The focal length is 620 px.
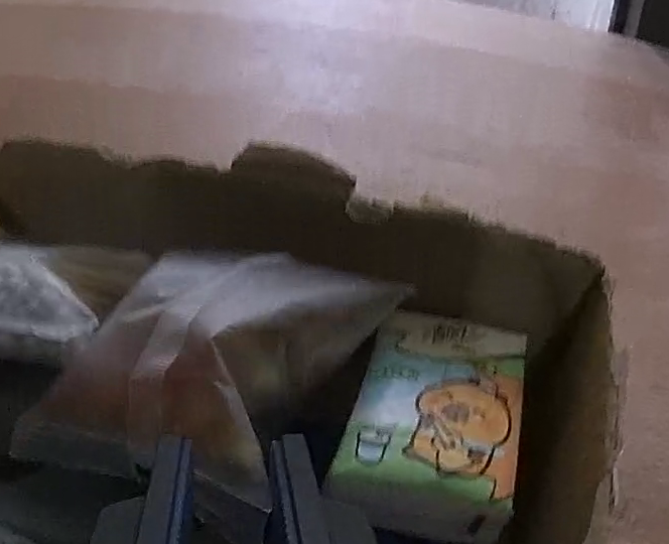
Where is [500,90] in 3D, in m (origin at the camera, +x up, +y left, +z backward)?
(0.103, -0.097, -0.339)

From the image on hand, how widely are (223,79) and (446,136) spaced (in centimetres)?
13.0

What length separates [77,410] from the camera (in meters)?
0.139

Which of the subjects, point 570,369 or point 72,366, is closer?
point 72,366

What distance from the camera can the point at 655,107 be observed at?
0.338 m

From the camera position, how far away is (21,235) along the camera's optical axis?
212 mm

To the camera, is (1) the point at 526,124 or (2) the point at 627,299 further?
(1) the point at 526,124

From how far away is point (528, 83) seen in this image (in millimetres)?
346

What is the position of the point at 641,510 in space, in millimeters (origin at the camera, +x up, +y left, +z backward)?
(-79, -108, -184)

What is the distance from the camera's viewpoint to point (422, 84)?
0.338 m

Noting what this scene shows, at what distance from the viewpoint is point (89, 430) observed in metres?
0.139

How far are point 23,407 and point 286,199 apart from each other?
96 mm

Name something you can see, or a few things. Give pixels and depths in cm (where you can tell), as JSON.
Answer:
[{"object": "torn cardboard box", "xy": [591, 395], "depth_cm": 14.6}, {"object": "clear plastic bag", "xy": [226, 336]}]

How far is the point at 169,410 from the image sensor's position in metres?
0.134

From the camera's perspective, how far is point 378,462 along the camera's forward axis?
14.8cm

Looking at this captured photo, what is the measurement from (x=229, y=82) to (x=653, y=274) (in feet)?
0.792

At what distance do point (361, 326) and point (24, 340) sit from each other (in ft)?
0.300

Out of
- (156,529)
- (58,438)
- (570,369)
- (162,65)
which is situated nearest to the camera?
(156,529)
